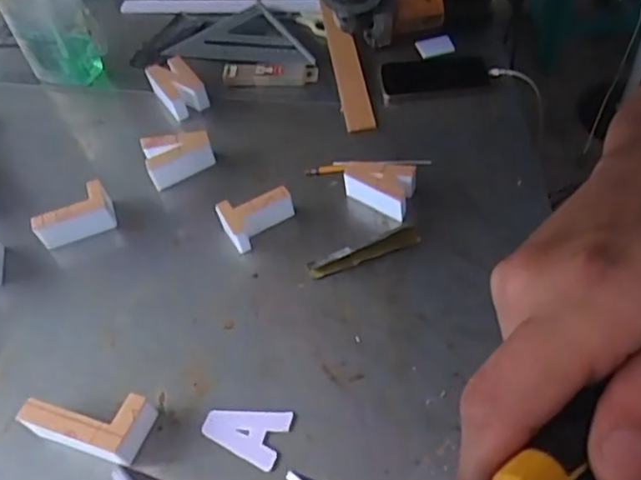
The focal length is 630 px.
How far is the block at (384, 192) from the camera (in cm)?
79.4
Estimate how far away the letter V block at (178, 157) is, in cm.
83.5
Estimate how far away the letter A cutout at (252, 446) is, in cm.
62.3
